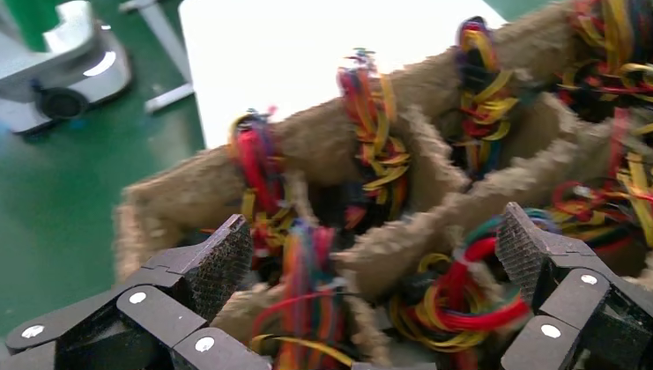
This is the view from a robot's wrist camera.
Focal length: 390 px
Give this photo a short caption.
A gripper reaches toward bundled multicolored wires in a sectioned box.
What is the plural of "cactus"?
The plural of "cactus" is "cacti" or "cactuses".
From where this photo was taken, how far away is the surface at (x=55, y=146)? Use metres. Reply in plain English.
Looks like 1.971 m.
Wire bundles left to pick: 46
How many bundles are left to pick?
46 bundles
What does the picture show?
A gripper is held over a divided cardboard box filled with bundles of colorful wires, with a green floor and a white surface behind it.
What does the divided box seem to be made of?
It seems to be made of brown cardboard.
